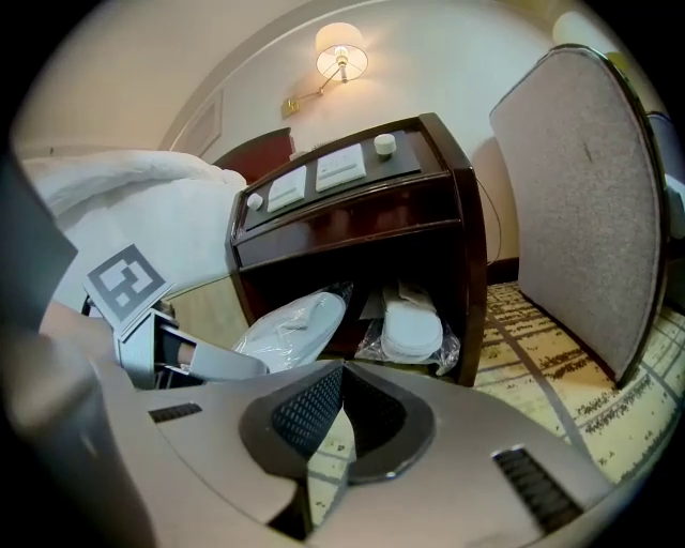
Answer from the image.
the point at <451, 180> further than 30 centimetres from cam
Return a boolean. false
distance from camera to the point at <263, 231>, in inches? 11.5 inches from the camera.
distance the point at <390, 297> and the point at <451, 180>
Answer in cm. approx 23.7 centimetres
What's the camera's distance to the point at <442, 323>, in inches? 9.3 inches from the camera.
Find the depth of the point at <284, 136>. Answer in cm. Its depth is about 70.2 centimetres.
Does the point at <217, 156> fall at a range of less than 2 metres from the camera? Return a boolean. true
